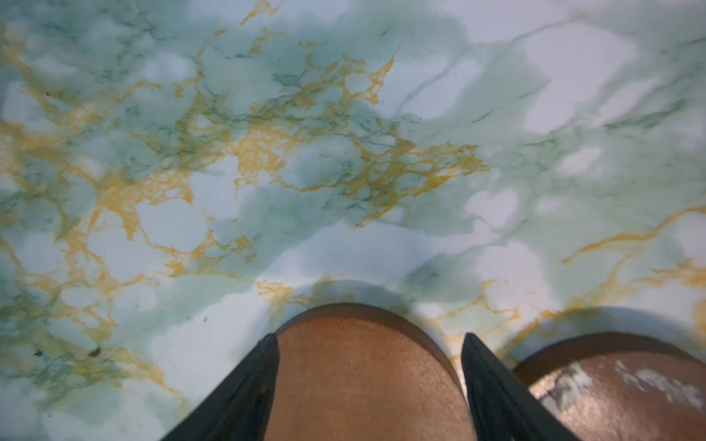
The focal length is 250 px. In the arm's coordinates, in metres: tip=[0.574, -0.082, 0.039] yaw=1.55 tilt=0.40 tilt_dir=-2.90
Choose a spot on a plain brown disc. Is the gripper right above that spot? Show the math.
Plain brown disc: at (363, 381)
Going straight down, the gripper lands at: (368, 328)
Offset right in the picture ≈ -0.003 m
Offset up in the picture ≈ -0.023 m
Picture right, in the arm's axes = (cos(yaw), sin(yaw)) = (cos(1.55), sin(1.55)) = (0.021, 1.000)
Picture up, in the arm's axes = (-sin(yaw), cos(yaw)) = (-1.000, 0.021)
Move = offset right × picture right + offset up × picture up = -0.003 × (0.021, 1.000) + (-0.023) × (-1.000, 0.021) = (0.023, -0.003) m
New position = tip + move = (0.574, -0.082) + (0.023, -0.003) = (0.597, -0.085) m
Distance to move = √(0.023² + (-0.003)²) = 0.023 m
Lined up (within 0.02 m)? 0.023 ≥ 0.02, so no
